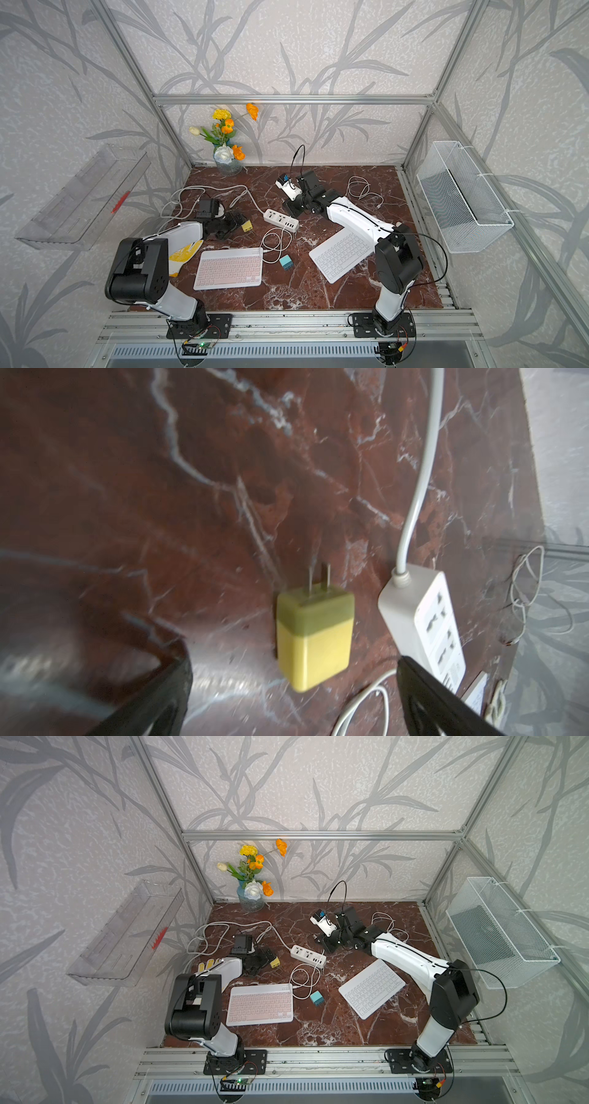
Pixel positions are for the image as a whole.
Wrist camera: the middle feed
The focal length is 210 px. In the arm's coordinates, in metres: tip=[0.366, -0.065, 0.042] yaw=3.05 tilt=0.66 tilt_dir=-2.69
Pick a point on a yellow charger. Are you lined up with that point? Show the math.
Yellow charger: pixel (313, 639)
Spot straight below the gripper: (264, 636)
Error right in the image ≈ 0.014 m
Error up in the image ≈ 0.007 m
Image right, in the arm's axes = (cos(yaw), sin(yaw)) = (cos(3.05), sin(3.05)) = (-0.996, 0.091)
Image up, in the arm's axes = (-sin(yaw), cos(yaw)) = (-0.091, -0.996)
Move = error right × image right + error up × image up = 0.014 × (-0.996, 0.091) + 0.007 × (-0.091, -0.996) = (-0.015, -0.006) m
Target = tip + move = (0.366, -0.065) + (-0.015, -0.006) = (0.351, -0.071) m
Distance to move = √((-0.015)² + (-0.006)²) = 0.016 m
Lined up (within 0.02 m)? 0.016 < 0.02, so yes
